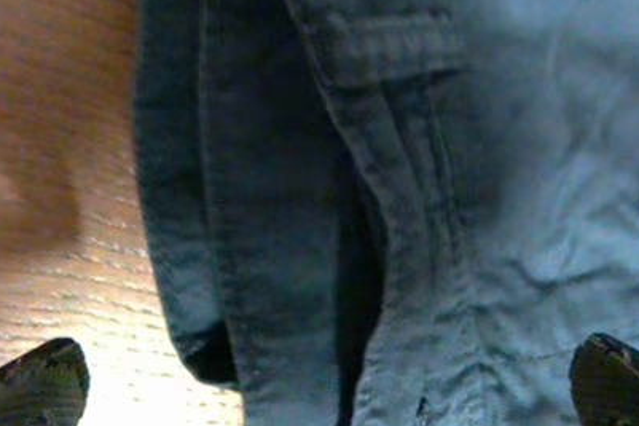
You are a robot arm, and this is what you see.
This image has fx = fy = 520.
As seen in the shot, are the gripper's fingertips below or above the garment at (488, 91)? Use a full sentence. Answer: In the shot, the gripper's fingertips are below the garment at (488, 91).
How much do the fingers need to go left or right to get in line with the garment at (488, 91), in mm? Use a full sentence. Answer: The lateral move that lines the hand up with the garment at (488, 91) is 50 mm right.
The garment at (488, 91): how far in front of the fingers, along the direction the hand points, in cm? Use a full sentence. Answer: The approach-axis offset between the TCP and the garment at (488, 91) is 8.7 cm.
